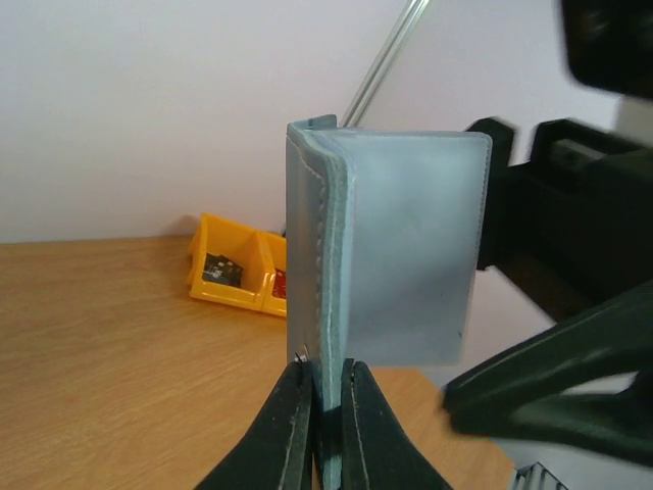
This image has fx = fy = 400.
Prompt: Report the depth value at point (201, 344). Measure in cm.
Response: about 58.0 centimeters

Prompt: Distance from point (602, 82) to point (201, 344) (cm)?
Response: about 56.2 centimeters

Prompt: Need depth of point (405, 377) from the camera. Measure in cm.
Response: about 76.6 centimeters

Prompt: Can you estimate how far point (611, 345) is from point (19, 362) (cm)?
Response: about 53.1 centimeters

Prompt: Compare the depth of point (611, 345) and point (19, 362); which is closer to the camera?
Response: point (611, 345)

